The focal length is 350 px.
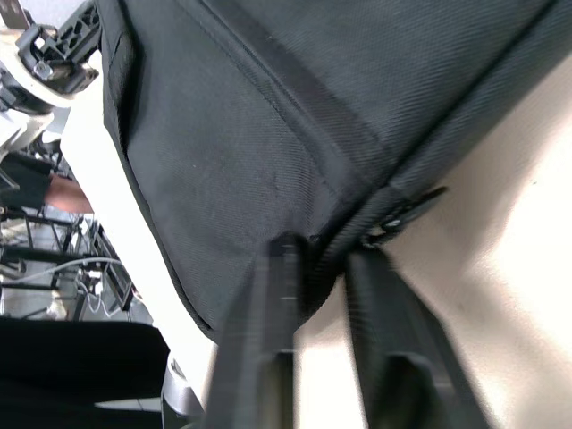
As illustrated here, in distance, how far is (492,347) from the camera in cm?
10.3

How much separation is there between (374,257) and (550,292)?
0.183 feet

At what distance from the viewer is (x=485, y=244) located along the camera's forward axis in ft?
0.34

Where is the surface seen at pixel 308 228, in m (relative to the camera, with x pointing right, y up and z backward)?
(0.006, -0.005, -0.093)

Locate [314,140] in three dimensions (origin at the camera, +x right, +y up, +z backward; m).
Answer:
(0.008, 0.018, -0.093)

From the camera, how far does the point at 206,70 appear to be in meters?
0.13

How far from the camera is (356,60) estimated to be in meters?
0.09

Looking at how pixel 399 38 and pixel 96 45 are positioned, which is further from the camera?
pixel 96 45

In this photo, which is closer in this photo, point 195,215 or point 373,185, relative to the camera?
point 373,185

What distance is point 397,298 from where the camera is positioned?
7.0 centimetres

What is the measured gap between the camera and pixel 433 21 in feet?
0.24

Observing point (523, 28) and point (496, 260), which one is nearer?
point (523, 28)

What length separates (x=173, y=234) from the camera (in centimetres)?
16.2

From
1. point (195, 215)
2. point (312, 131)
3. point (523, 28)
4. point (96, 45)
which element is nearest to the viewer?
point (523, 28)

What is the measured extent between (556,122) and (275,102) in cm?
7.9

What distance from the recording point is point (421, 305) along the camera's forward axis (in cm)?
7.0

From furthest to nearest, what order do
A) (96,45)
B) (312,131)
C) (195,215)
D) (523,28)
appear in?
(96,45) > (195,215) > (312,131) > (523,28)

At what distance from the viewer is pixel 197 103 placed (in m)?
0.14

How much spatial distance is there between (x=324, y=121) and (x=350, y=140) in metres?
0.01

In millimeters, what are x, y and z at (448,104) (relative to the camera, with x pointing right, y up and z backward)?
(34, 22, -73)

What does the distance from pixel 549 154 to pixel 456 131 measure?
43mm

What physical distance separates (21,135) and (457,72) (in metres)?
0.38

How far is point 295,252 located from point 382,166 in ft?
0.09
